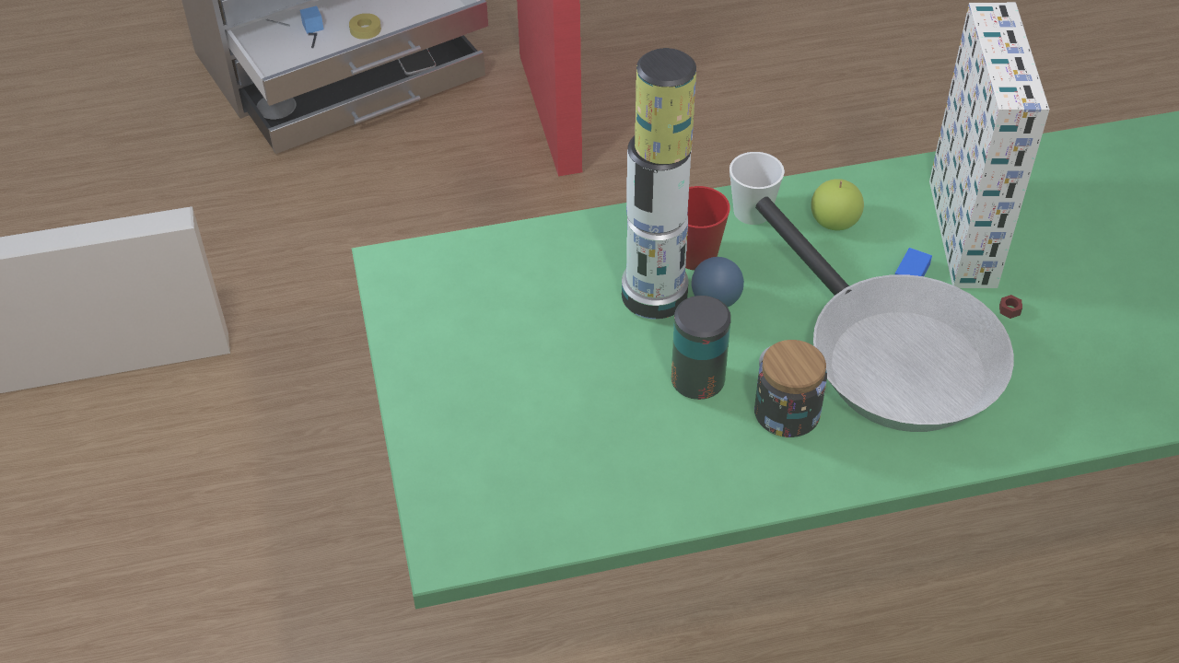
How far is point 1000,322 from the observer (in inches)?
71.99

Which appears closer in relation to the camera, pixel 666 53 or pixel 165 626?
pixel 666 53

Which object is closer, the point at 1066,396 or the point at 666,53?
the point at 666,53

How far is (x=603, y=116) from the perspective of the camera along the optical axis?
11.146 ft

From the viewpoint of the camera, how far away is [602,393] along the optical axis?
1817mm

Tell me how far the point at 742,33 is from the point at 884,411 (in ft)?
6.498

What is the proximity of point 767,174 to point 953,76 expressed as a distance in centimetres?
27.1

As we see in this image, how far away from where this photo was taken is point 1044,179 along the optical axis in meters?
2.064

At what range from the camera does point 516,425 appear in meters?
1.785

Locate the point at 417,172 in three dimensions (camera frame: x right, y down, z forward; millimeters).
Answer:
(-377, -349, 3277)

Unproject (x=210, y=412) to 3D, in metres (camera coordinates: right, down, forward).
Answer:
(-0.721, 0.153, 2.836)

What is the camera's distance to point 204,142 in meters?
3.348

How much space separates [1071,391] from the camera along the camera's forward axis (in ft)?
5.951

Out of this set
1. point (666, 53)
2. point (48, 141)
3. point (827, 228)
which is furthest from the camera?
point (48, 141)

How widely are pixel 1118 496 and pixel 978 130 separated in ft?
3.793

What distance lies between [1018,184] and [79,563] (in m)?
1.733

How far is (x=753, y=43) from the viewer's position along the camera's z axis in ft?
11.712
